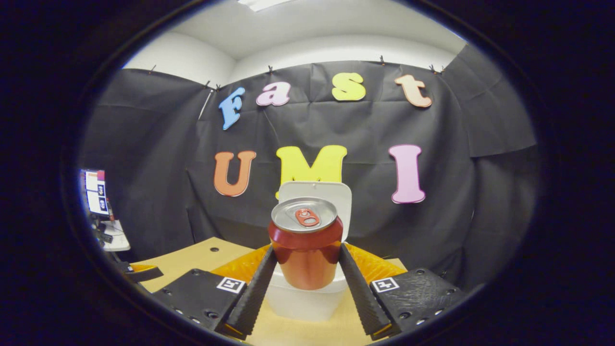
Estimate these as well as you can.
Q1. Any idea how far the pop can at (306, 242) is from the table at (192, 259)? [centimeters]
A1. Roughly 84.6 centimeters.

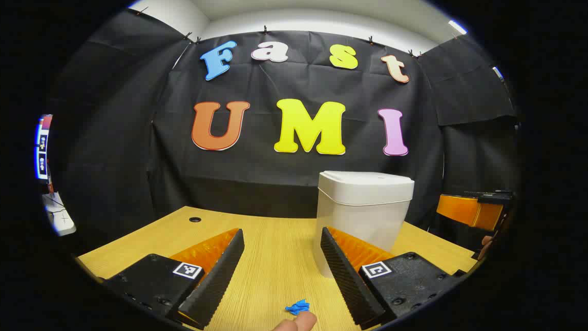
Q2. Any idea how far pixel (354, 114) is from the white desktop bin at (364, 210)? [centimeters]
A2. Roughly 68.5 centimeters.

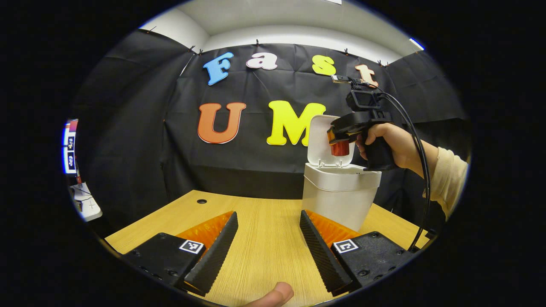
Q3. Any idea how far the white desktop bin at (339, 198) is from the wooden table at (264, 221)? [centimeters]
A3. Roughly 32.6 centimeters.

